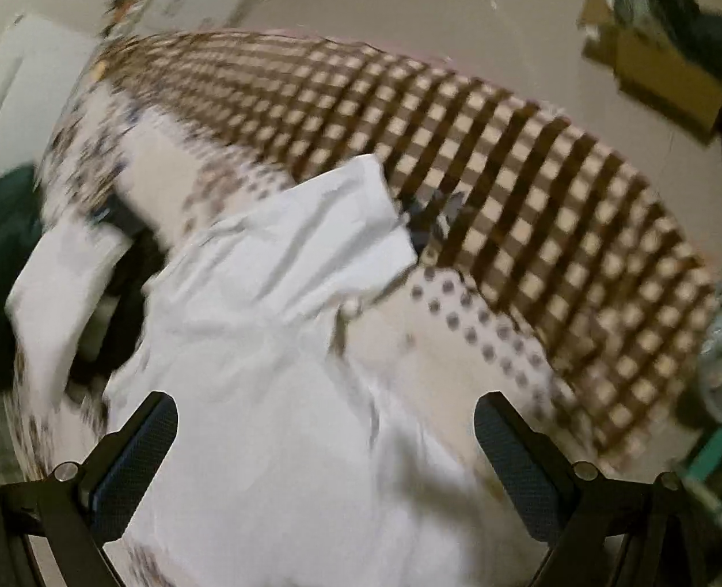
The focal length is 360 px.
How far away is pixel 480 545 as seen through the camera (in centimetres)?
17.2

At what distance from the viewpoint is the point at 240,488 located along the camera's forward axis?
0.817 ft

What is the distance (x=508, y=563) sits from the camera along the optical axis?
164 millimetres

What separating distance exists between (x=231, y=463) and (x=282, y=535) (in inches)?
2.87

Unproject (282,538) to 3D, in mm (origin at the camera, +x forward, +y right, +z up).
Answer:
(227, -57, -191)

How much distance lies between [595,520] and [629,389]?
0.131m

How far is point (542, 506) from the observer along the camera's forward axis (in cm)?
6.6

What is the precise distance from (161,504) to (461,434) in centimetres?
33.8

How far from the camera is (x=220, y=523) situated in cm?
25.9

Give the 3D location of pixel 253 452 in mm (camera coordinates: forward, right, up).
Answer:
(246, -80, -122)

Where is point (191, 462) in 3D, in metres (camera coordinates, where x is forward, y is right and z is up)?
(0.277, -0.153, -0.158)

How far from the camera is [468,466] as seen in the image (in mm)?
185

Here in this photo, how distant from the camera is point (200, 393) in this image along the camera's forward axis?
10.81 inches

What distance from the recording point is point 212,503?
264mm

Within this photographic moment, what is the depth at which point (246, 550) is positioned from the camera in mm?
245
